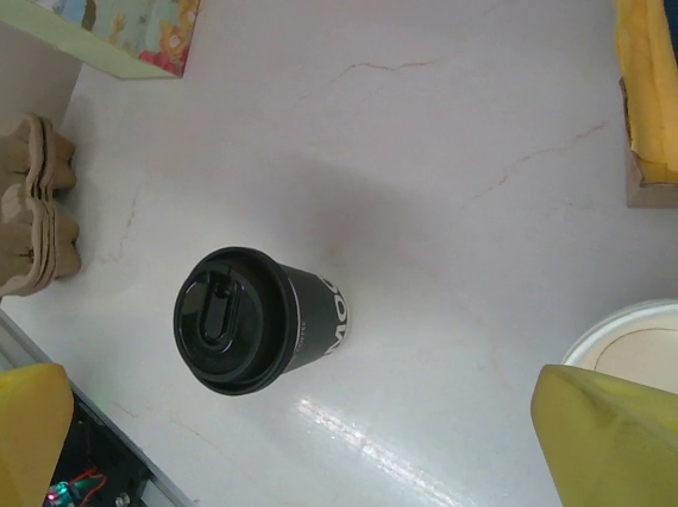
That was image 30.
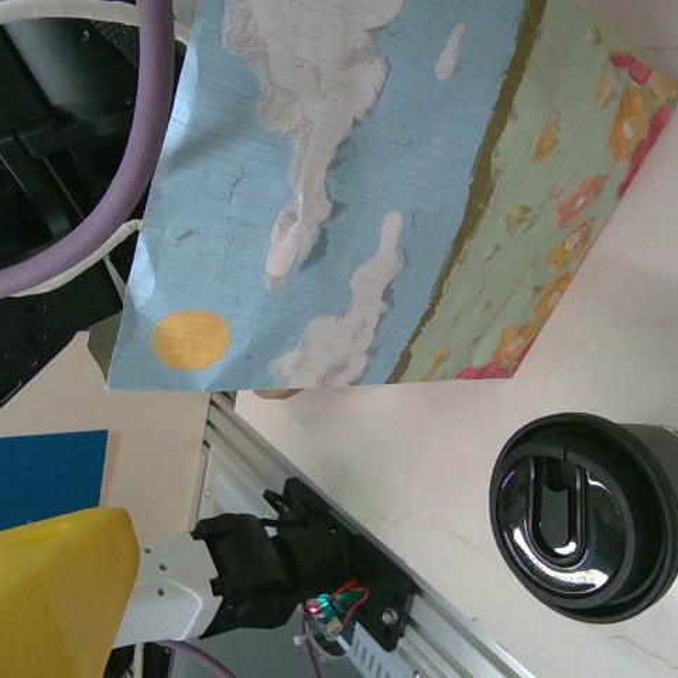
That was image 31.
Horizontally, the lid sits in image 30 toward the left.
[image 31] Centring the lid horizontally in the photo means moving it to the left.
